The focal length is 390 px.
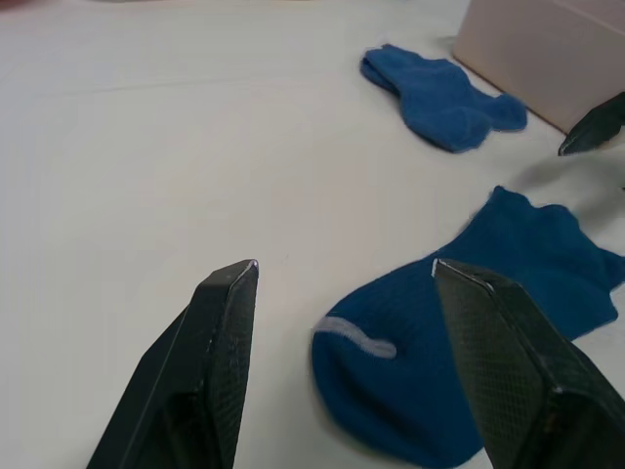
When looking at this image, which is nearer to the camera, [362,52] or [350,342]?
[350,342]

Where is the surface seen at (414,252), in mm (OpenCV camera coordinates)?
(60, 11, 227)

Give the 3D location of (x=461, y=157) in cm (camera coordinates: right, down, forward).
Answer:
(12.2, -6.2, 31.7)

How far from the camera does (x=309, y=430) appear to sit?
0.14 meters

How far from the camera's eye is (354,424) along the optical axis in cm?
14.1

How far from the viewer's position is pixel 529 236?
0.24 m

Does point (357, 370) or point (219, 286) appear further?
point (357, 370)

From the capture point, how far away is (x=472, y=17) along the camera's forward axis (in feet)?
1.46

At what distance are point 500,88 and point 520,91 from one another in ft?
0.08

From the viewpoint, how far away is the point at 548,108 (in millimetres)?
406

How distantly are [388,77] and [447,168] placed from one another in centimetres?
12.4

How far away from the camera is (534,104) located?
1.367ft

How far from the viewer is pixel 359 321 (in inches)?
6.50

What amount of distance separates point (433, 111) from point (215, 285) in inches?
12.62

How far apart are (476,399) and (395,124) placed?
11.27 inches

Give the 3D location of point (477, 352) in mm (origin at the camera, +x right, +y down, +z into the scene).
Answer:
(33, 24, 77)

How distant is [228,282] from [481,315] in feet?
0.16

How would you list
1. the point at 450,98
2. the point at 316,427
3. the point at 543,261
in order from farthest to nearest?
the point at 450,98, the point at 543,261, the point at 316,427

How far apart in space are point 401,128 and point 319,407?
250 millimetres

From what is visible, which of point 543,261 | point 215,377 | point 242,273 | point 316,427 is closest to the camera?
point 215,377

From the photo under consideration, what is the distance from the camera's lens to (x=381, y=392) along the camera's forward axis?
0.14 metres

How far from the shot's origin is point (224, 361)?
6.5cm

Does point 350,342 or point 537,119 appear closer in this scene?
point 350,342
